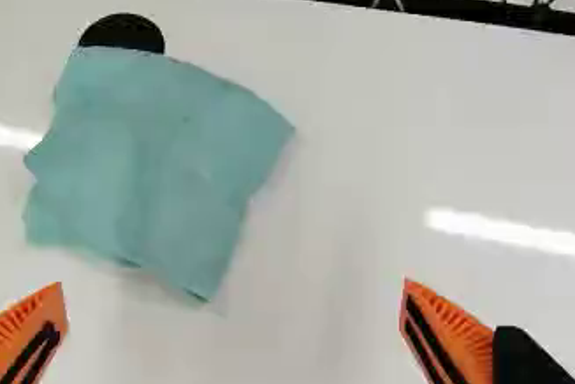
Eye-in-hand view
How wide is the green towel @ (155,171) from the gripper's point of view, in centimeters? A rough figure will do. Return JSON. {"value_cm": 20}
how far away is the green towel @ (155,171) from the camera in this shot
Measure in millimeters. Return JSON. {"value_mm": 355}
